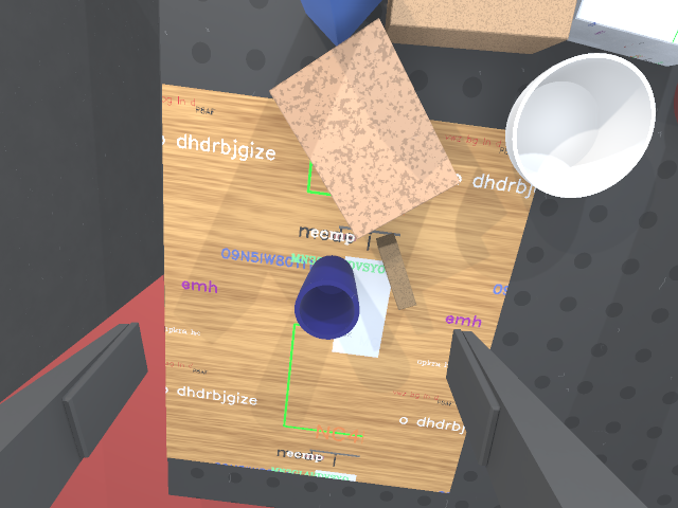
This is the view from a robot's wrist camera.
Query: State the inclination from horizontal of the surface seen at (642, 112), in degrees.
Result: 84 degrees
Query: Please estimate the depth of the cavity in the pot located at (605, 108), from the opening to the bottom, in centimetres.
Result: 4.6 centimeters
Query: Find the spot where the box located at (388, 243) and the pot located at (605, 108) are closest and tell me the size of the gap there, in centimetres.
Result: 11.6 centimeters
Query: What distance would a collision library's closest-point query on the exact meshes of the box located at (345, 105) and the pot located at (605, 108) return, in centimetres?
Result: 4.8 centimeters
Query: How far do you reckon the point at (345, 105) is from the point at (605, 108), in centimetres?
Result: 22.8 centimeters
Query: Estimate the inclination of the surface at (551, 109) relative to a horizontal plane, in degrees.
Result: 0 degrees
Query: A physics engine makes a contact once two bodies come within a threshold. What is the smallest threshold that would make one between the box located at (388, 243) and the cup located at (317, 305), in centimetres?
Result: 3.0 centimeters
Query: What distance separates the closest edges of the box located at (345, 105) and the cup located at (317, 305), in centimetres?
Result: 3.6 centimeters
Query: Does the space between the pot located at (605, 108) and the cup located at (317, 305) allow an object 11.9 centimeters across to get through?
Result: Yes
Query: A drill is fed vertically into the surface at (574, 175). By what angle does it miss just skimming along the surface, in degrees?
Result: 20 degrees
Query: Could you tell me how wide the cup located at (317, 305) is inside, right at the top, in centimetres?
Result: 4.7 centimeters
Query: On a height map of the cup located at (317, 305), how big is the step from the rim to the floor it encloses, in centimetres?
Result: 7.7 centimeters
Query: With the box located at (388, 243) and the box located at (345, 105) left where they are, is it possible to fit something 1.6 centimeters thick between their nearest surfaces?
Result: Yes
